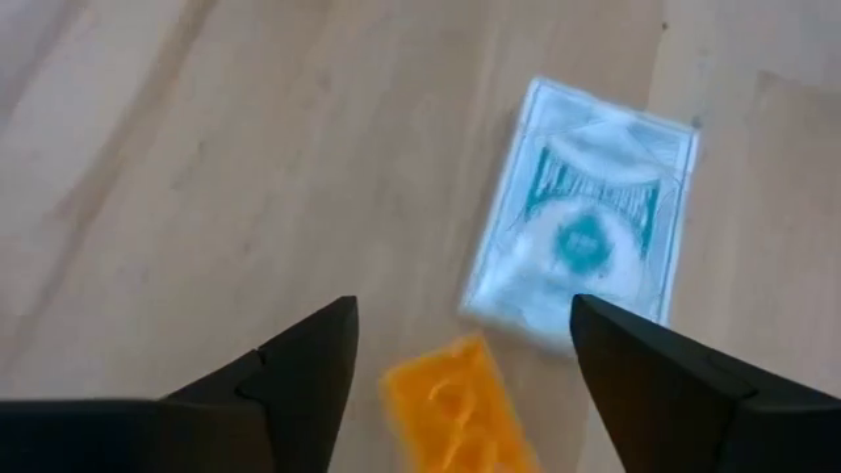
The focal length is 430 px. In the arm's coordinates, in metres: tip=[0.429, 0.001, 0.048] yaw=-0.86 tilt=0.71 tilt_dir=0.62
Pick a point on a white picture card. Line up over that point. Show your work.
White picture card: at (586, 237)
Where the gripper would land: (444, 333)
Gap right in the image ≈ 0.045 m
Gap up in the image ≈ 0.028 m
Image right, in the arm's axes = (cos(yaw), sin(yaw)) = (cos(-0.86), sin(-0.86)) = (0.652, -0.758)
Image up, in the arm's axes = (-sin(yaw), cos(yaw)) = (0.758, 0.652)
Move = gap right × image right + gap up × image up = 0.045 × (0.652, -0.758) + 0.028 × (0.758, 0.652) = (0.051, -0.016) m
Target = tip + move = (0.429, 0.001) + (0.051, -0.016) = (0.480, -0.015) m
Distance to move = √(0.051² + (-0.016)²) = 0.053 m
Lined up to begin with (within 0.02 m)? 0.053 ≥ 0.02, so no
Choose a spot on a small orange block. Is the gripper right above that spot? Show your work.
Small orange block: at (463, 407)
Where the gripper would land: (444, 333)
Gap right in the image ≈ 0.003 m
Gap up in the image ≈ -0.024 m
Image right, in the arm's axes = (cos(yaw), sin(yaw)) = (cos(-0.86), sin(-0.86)) = (0.652, -0.758)
Image up, in the arm's axes = (-sin(yaw), cos(yaw)) = (0.758, 0.652)
Move = gap right × image right + gap up × image up = 0.003 × (0.652, -0.758) + (-0.024) × (0.758, 0.652) = (-0.016, -0.018) m
Target = tip + move = (0.429, 0.001) + (-0.016, -0.018) = (0.413, -0.017) m
Distance to move = √((-0.016)² + (-0.018)²) = 0.024 m
Lined up (within 0.02 m)? 0.024 ≥ 0.02, so no
